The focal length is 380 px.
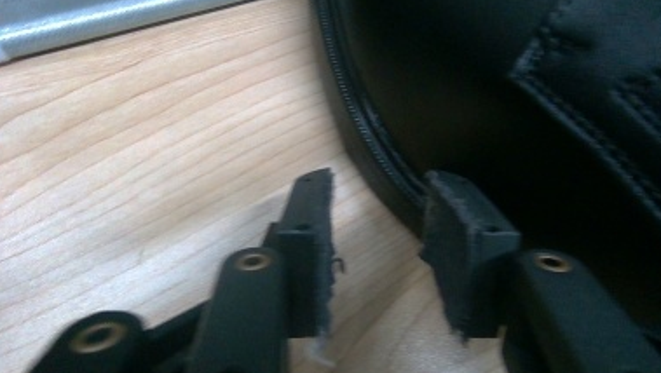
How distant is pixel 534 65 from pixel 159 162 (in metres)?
0.110

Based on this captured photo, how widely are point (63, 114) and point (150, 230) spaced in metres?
0.054

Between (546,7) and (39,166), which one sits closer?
(546,7)

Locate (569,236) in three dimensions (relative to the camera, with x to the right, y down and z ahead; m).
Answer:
(0.050, 0.010, 0.077)

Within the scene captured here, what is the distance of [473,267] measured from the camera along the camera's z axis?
70 mm

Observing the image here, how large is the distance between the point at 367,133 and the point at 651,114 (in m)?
0.066

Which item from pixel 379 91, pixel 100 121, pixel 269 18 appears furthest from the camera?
pixel 269 18

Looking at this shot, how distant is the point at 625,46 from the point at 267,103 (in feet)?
0.346

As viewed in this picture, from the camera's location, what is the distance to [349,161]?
0.132 m

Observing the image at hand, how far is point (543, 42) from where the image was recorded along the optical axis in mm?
71

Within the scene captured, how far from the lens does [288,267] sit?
7.5cm

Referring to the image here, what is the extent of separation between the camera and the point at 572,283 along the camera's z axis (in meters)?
0.061

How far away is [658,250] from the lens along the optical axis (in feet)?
0.215

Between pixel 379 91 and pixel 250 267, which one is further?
pixel 379 91

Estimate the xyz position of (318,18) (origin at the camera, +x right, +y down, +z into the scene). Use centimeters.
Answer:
(-0.4, -5.6, 12.6)

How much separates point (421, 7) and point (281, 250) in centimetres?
6.4

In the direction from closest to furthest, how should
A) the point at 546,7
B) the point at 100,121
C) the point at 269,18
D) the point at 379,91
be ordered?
the point at 546,7 < the point at 379,91 < the point at 100,121 < the point at 269,18

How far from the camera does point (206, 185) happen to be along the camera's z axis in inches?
4.82

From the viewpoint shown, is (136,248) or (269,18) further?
(269,18)

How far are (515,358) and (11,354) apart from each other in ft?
0.384

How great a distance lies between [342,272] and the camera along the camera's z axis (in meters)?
0.113

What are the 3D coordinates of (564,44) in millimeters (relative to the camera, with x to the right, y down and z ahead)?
(44, -27, 69)

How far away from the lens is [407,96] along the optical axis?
9.7 centimetres
